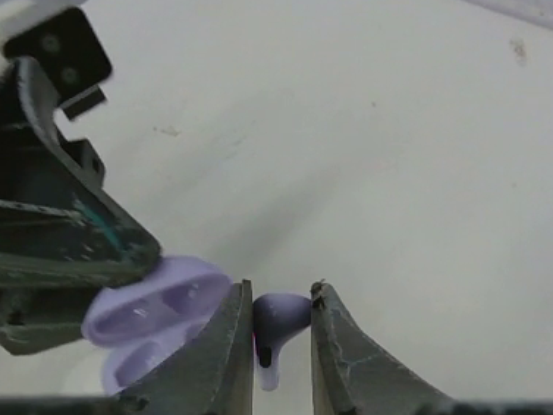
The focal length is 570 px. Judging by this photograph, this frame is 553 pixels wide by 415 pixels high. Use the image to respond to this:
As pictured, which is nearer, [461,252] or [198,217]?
[461,252]

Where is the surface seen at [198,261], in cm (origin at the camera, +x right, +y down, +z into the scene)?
(-2.3, 1.7, 17.4)

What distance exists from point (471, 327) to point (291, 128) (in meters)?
0.215

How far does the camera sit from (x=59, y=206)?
18.9cm

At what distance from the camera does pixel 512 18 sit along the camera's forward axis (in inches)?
18.92

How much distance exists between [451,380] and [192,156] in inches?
10.46

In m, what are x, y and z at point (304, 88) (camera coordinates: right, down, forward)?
(0.024, -0.100, 0.486)

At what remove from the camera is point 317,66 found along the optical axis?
1.643ft

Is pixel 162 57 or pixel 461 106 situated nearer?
pixel 461 106

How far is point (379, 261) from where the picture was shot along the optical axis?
1.207ft

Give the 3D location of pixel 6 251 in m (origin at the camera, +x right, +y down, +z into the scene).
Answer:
(-0.084, 0.014, 0.180)

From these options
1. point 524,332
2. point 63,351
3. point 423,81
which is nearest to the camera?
point 524,332

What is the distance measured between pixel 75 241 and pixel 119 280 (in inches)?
0.84

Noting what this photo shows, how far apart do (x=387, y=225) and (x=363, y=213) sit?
0.020 meters

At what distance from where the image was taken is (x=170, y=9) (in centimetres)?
61.2

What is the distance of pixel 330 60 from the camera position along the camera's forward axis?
19.71 inches

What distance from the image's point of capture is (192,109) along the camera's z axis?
503 mm

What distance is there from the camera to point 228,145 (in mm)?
466

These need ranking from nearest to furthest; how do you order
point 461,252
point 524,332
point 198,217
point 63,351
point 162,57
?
point 524,332
point 461,252
point 63,351
point 198,217
point 162,57

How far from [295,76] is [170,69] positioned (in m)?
0.127

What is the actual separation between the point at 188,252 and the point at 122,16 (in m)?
0.339

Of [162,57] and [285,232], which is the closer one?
[285,232]

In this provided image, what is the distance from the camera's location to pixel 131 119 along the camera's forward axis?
0.514 m
